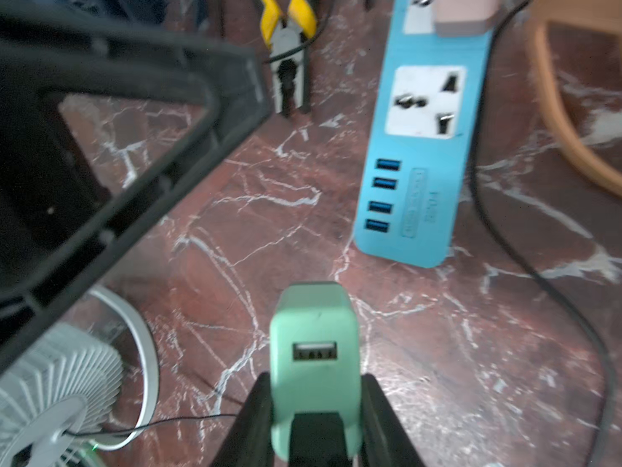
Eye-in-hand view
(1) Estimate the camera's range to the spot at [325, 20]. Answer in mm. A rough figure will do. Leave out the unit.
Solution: 195
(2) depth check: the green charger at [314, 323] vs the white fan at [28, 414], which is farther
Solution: white fan
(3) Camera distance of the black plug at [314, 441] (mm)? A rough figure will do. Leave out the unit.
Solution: 71
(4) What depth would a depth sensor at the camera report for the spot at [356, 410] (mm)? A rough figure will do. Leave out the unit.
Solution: 80
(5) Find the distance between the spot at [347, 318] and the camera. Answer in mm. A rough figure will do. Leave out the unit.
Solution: 80
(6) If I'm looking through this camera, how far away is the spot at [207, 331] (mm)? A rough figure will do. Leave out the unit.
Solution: 238
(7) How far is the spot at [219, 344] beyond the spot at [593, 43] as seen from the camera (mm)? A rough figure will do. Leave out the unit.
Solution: 94
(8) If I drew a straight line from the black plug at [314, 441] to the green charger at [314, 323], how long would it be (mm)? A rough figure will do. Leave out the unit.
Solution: 26
